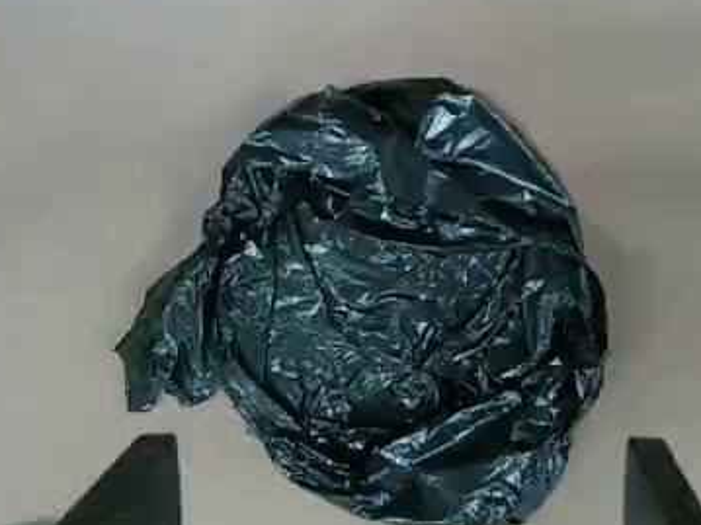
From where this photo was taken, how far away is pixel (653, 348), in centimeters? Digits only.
62.2
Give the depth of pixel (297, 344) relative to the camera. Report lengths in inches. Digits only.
25.8
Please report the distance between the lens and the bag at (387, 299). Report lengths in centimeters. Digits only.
62.8
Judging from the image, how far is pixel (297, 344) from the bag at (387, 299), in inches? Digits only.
3.4
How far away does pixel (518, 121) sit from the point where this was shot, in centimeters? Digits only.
56.4
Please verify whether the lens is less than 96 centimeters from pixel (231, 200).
Yes.
